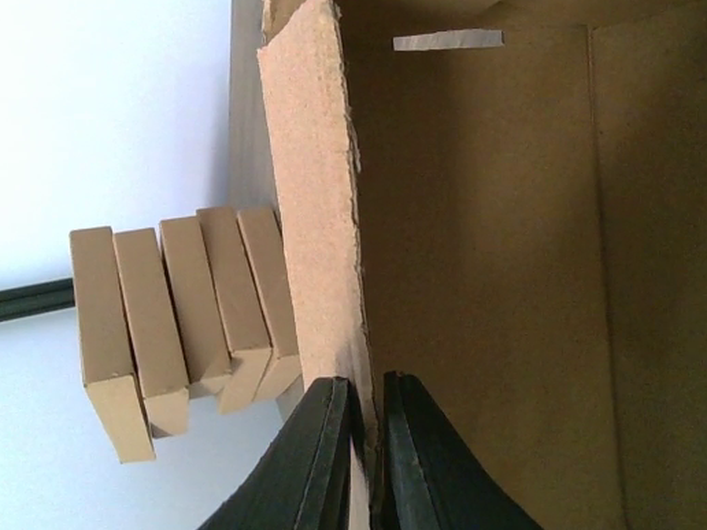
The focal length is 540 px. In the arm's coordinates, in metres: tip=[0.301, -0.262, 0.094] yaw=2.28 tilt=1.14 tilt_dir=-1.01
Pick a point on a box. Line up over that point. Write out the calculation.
Box: pixel (540, 223)
Going straight down, the gripper lands at: (693, 305)
Gap right in the image ~ -0.035 m
Gap up in the image ~ 0.014 m
Image right, in the arm's axes = (cos(yaw), sin(yaw)) = (cos(2.28), sin(2.28)) = (-0.651, 0.759)
Image up, in the arm's axes = (-sin(yaw), cos(yaw)) = (-0.759, -0.651)
Move = gap right * image right + gap up * image up = -0.035 * (-0.651, 0.759) + 0.014 * (-0.759, -0.651) = (0.012, -0.036) m
New position = tip + move = (0.301, -0.262) + (0.012, -0.036) = (0.313, -0.298) m
Length of the move = sqrt(0.012**2 + (-0.036)**2) = 0.038 m
Lined up before moving (within 0.02 m)? 0.038 >= 0.02, so no
